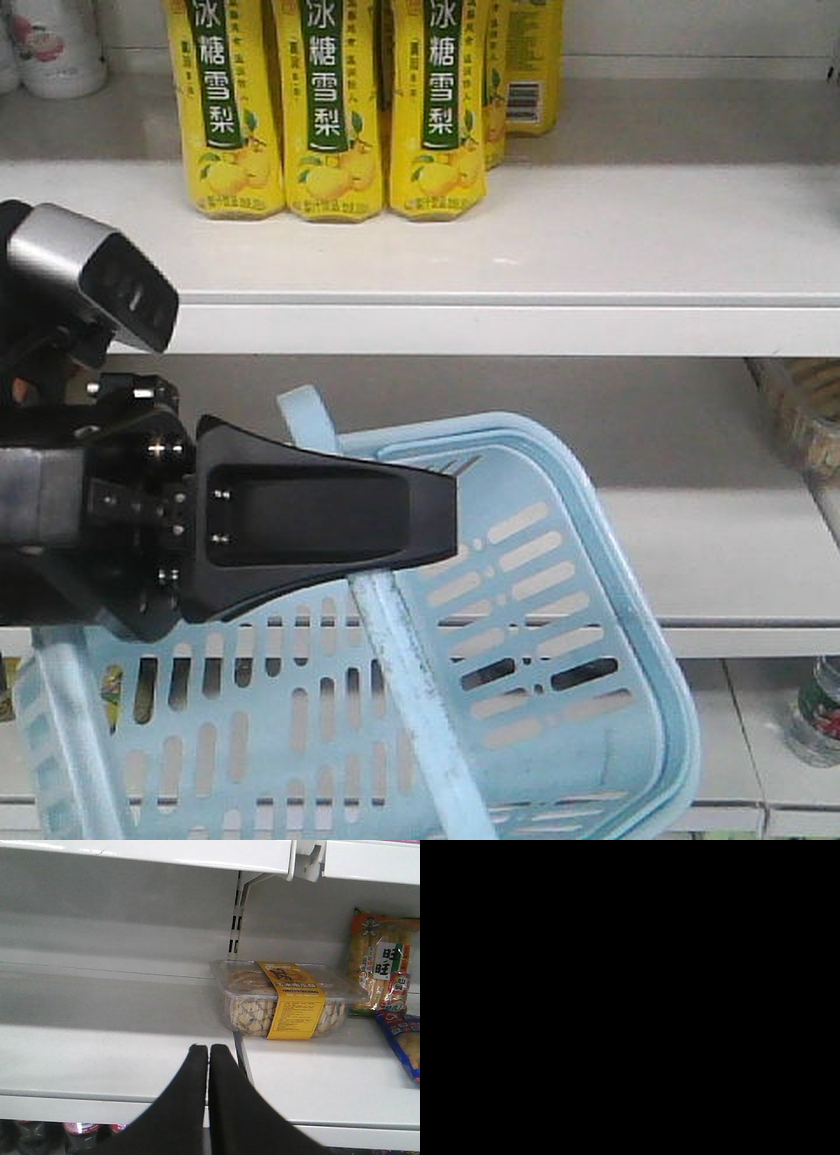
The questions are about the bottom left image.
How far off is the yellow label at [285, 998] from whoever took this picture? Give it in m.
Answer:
It's about 0.479 m away.
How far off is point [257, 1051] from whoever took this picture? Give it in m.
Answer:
It's about 0.493 m away.
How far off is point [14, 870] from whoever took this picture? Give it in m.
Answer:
It's about 0.599 m away.
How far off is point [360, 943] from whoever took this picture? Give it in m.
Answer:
It's about 0.629 m away.
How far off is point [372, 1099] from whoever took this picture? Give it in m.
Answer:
It's about 0.425 m away.
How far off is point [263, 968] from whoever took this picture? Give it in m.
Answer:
It's about 0.568 m away.
